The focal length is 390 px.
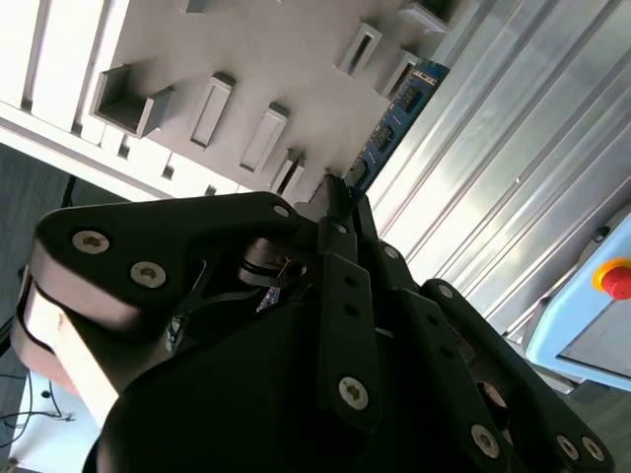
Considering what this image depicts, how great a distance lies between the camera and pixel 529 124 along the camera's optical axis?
32.4 centimetres

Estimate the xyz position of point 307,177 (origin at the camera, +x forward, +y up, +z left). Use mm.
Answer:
(339, 48, 6)

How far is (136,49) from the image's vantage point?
287 millimetres

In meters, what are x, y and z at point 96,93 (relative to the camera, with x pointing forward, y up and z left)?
(0.266, 0.097, 0.150)

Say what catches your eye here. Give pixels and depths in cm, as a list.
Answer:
- plate (277,59): 29.2 cm
- blue ram (399,109): 14.9 cm

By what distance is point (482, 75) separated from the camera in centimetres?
30.4

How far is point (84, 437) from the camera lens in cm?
165.1

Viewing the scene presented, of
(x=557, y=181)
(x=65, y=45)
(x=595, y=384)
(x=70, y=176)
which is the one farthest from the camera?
(x=70, y=176)

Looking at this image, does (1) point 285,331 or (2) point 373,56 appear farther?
(2) point 373,56

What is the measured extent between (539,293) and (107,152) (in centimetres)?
44.3

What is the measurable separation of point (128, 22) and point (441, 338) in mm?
305

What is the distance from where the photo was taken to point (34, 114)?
1.041 ft

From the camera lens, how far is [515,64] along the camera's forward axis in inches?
11.82

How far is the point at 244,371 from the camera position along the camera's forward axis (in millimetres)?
69

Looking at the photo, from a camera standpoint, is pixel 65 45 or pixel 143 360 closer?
pixel 143 360

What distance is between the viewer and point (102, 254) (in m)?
0.074

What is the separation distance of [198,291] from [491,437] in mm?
72

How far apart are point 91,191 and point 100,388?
137.0cm
